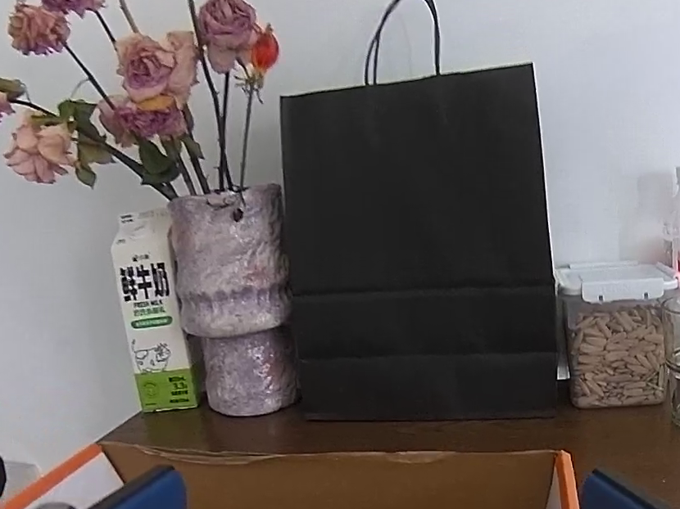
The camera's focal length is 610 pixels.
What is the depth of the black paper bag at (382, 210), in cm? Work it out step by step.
Physical size ≈ 24.7 cm
Edge pixels: (285, 220), (544, 196)
Size in the image = sqrt((544 - 285)^2 + (220 - 196)^2) = 260 px
Distance = focal length * physical size / size in the image = 610 * 24.7 / 260 = 58.0 cm
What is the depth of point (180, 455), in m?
0.400
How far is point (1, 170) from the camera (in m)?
0.777
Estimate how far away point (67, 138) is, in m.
0.526
